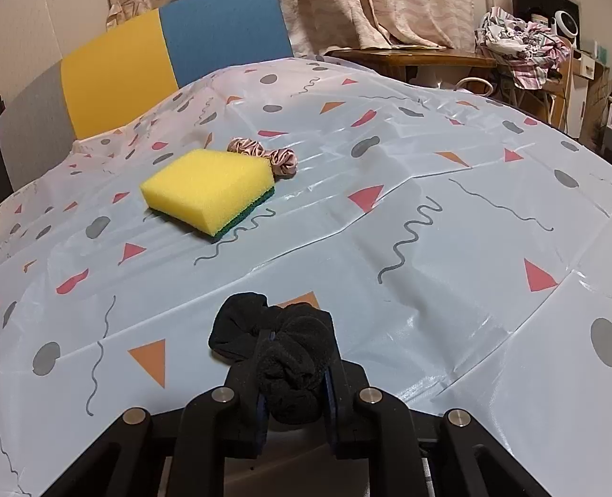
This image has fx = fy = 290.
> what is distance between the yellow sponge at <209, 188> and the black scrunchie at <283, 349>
Around 139 millimetres.
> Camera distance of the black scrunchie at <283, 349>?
It's 95 millimetres away.
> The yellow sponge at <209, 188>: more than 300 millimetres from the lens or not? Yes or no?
No.
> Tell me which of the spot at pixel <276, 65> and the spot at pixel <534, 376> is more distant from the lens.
Farther: the spot at pixel <276, 65>
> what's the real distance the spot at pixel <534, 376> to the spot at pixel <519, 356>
That's roughly 12 millimetres.
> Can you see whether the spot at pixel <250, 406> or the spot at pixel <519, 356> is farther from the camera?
The farther one is the spot at pixel <519, 356>.
